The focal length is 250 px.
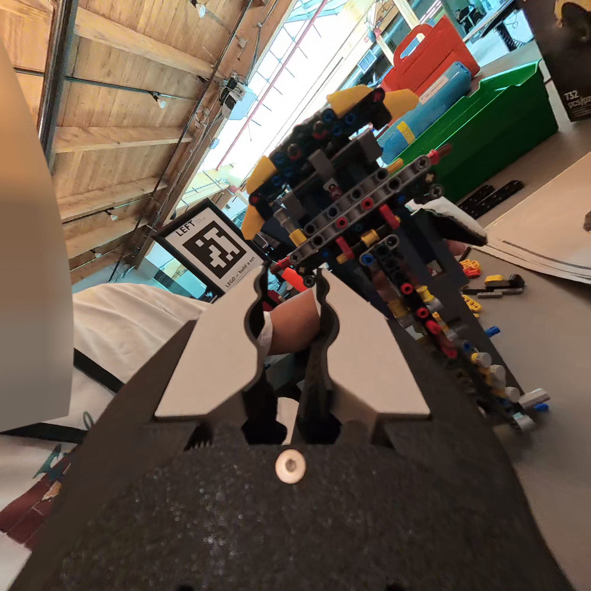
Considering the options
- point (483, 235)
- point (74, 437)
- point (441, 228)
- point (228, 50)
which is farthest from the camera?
point (228, 50)

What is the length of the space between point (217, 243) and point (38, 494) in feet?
2.262

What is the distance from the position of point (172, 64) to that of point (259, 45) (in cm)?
164.3

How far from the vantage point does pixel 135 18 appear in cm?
273.1

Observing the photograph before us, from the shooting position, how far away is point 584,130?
1.066ft

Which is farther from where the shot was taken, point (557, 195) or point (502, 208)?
point (502, 208)

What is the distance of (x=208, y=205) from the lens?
2.733 ft

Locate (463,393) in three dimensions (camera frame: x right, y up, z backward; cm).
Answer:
(4.6, -2.7, -6.8)

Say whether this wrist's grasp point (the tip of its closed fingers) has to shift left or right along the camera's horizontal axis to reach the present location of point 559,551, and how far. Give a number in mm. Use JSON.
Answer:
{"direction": "right", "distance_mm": 133}

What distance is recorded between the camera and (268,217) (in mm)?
151

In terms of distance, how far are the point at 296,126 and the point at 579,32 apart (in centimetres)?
40.9

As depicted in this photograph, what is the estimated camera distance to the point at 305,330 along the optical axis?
1.450ft

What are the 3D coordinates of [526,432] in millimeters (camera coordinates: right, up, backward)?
(153, -91, -164)

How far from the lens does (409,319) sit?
14.8cm

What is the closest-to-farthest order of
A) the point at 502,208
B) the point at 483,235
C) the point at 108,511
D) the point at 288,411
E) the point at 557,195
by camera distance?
the point at 108,511 < the point at 483,235 < the point at 557,195 < the point at 502,208 < the point at 288,411

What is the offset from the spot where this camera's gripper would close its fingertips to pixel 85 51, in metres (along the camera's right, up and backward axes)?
(-2.150, 2.483, -2.387)

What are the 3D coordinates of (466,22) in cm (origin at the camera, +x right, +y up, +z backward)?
(280.0, 446.9, -406.1)

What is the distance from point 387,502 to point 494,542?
1.6cm

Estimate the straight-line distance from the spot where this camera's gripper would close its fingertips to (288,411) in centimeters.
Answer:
34.5

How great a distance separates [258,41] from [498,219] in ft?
17.608

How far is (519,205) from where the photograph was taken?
319 millimetres

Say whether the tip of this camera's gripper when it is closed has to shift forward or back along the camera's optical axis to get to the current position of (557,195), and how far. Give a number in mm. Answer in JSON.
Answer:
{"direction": "forward", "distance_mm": 130}

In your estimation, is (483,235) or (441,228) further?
(441,228)

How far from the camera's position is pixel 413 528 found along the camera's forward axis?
0.137 feet

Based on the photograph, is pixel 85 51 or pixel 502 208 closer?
pixel 502 208

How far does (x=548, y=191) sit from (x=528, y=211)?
3.1cm

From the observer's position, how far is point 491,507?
0.047 m
